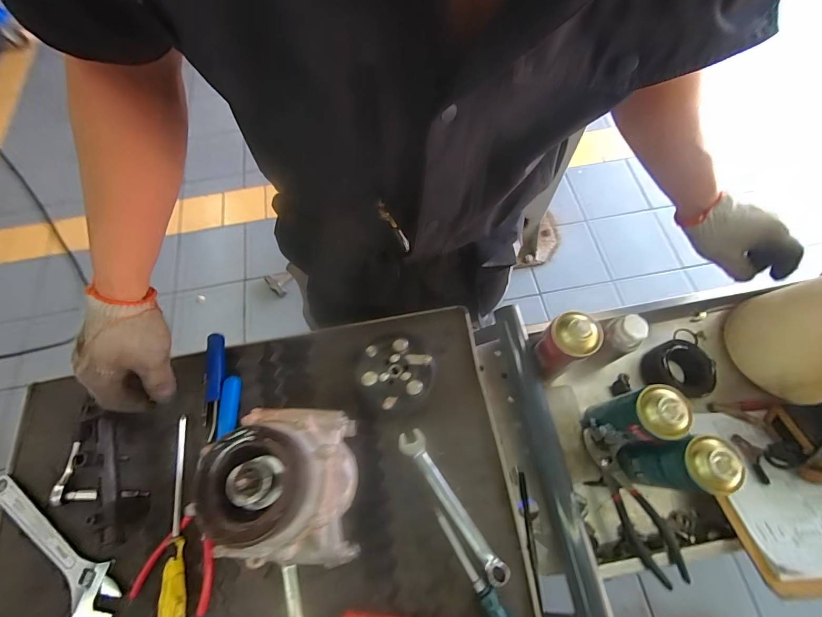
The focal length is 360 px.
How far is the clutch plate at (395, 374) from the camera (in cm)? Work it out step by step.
Edge pixels: (355, 372), (435, 372)
Physical size across the view: about 11.2 cm
Size in pixels = 435 - 355 = 80 px
Distance = focal length * physical size / size in pixels = 360 * 11.2 / 80 = 50.4 cm
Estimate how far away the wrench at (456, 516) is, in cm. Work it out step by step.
Edge pixels: (406, 433), (503, 586)
Physical size across the view: about 22.9 cm
Size in pixels = sqrt((503 - 406)^2 + (586 - 433)^2) = 181 px
Distance = focal length * physical size / size in pixels = 360 * 22.9 / 181 = 45.5 cm
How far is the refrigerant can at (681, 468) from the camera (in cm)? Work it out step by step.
Edge pixels: (618, 452), (746, 469)
Physical size across the view: about 16.4 cm
Size in pixels = sqrt((746 - 618)^2 + (469 - 452)^2) = 129 px
Distance = focal length * physical size / size in pixels = 360 * 16.4 / 129 = 45.8 cm
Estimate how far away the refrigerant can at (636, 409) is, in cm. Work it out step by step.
Edge pixels: (582, 415), (692, 418)
Physical size across the view: about 14.7 cm
Size in pixels = sqrt((692 - 582)^2 + (418 - 415)^2) = 110 px
Distance = focal length * physical size / size in pixels = 360 * 14.7 / 110 = 48.1 cm
